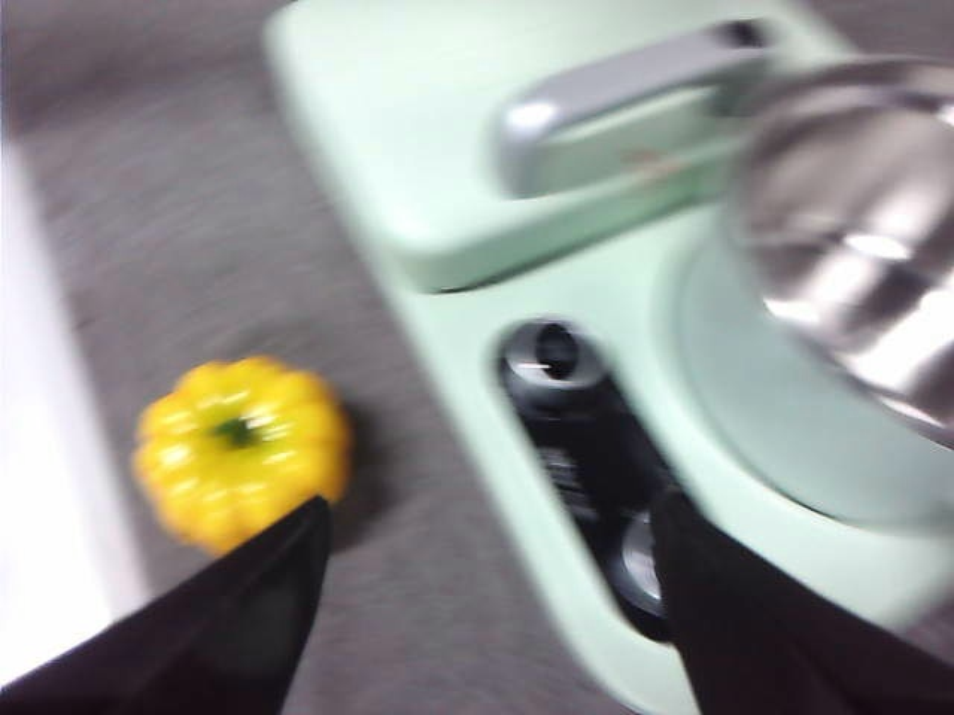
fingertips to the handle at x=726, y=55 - 9.4 centimeters to the right, 8.6 centimeters up, 19.0 centimeters forward
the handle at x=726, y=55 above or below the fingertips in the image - above
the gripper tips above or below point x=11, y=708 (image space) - above
